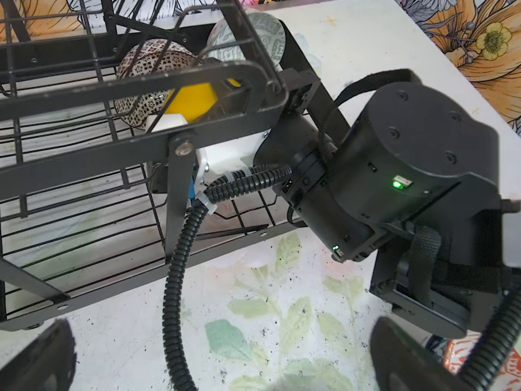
### What's the forward offset of the dish rack @ (80, 243) from the fingertips along the tool axis? Roughly is fine. Tell me briefly.
Approximately 8in.

### For the dish rack @ (80, 243), what's the left/right correction for the gripper? Roughly is fine. Tell me briefly.
About 6in to the left.

